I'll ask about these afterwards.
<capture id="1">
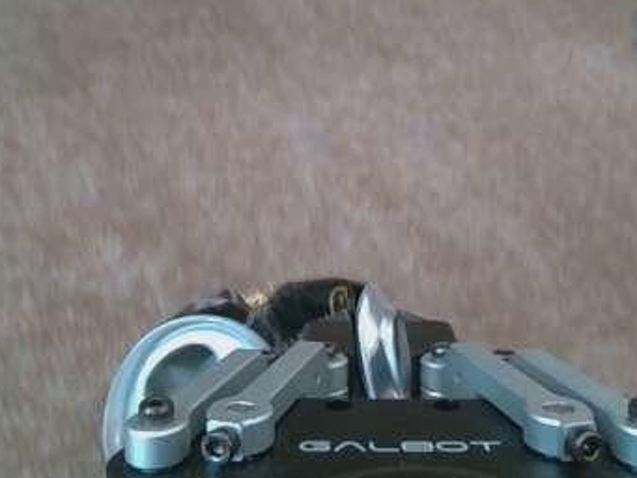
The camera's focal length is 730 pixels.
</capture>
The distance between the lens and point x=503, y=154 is 39.6 centimetres.
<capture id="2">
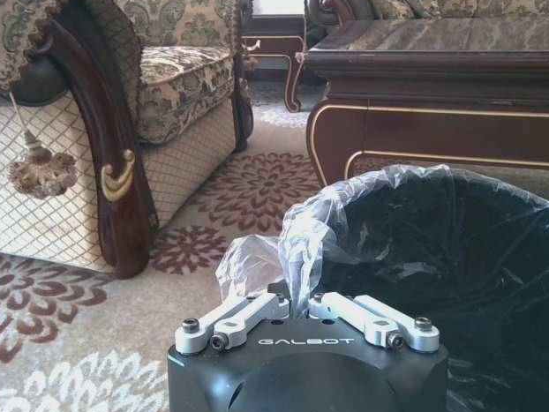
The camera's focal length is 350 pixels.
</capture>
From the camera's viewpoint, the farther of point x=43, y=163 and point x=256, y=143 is point x=256, y=143.
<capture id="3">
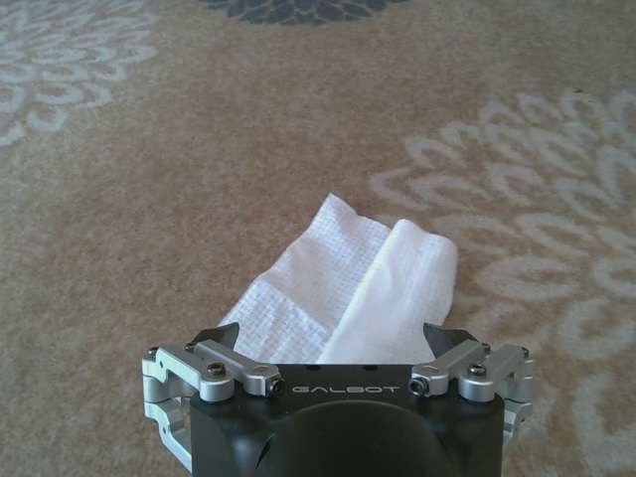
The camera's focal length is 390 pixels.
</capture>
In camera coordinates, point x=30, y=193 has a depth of 33.7 centimetres.
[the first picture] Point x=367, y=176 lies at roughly 35.8 centimetres from the camera.
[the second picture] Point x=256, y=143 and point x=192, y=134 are 55.1 centimetres apart.
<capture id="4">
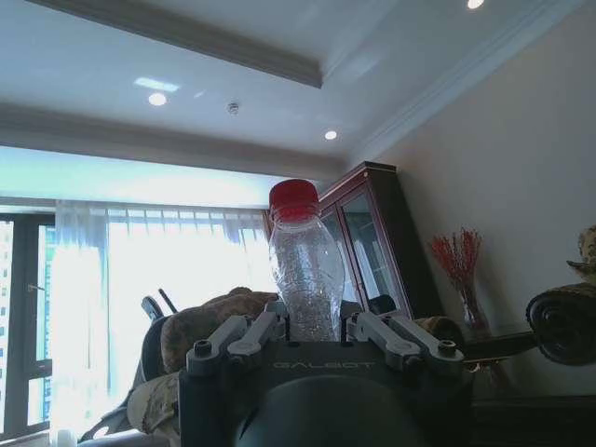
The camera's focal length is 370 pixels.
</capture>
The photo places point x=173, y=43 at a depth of 205.3 centimetres.
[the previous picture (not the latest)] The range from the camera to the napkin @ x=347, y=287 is 26.5 centimetres.
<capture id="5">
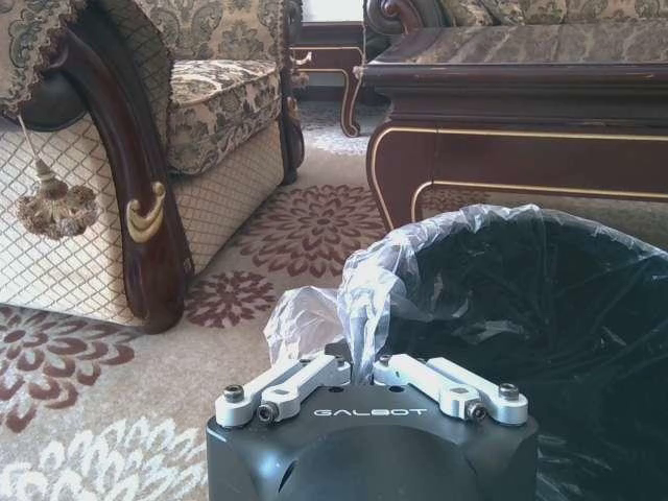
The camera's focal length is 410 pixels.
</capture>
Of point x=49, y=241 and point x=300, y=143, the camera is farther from point x=300, y=143.
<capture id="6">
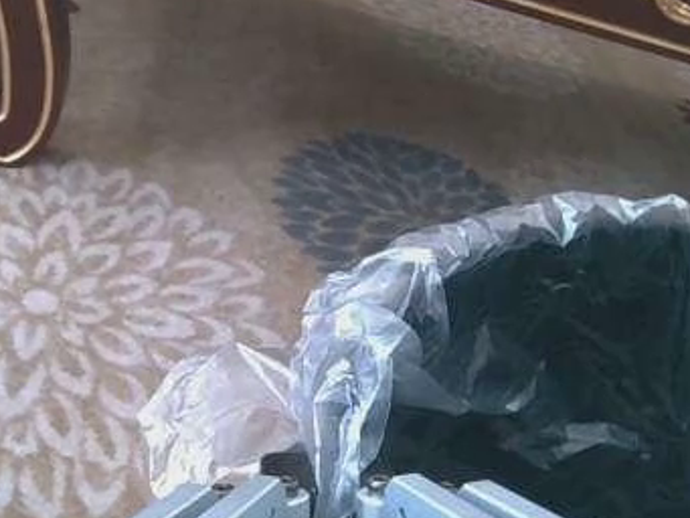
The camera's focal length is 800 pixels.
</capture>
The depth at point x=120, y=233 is 77.4 centimetres.
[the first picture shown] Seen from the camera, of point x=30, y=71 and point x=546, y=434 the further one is point x=30, y=71.
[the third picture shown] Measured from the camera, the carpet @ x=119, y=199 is 33.0 centimetres away.
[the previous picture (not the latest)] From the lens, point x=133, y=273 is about 73.5 centimetres away.
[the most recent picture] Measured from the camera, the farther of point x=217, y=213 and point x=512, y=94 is point x=512, y=94.
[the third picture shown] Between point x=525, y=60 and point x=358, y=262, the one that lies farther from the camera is point x=525, y=60.
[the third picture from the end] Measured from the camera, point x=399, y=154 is 325.8 centimetres away.
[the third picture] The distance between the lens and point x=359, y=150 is 35.3 centimetres.
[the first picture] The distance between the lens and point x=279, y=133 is 36.7 centimetres.
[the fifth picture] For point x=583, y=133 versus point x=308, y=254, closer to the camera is point x=583, y=133.
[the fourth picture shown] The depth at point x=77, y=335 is 287.3 centimetres.
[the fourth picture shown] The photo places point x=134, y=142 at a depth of 272.3 centimetres.
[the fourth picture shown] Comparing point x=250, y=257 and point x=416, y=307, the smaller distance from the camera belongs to point x=416, y=307.
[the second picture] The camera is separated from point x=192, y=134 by 103.2 centimetres.
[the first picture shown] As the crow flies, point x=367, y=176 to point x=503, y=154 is 8.8 centimetres.
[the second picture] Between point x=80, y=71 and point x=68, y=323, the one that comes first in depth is point x=80, y=71.
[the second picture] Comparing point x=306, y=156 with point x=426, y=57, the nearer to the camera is point x=426, y=57.
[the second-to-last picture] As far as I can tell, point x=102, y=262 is 71.1 centimetres from the camera.
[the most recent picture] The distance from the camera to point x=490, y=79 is 132.7 centimetres.
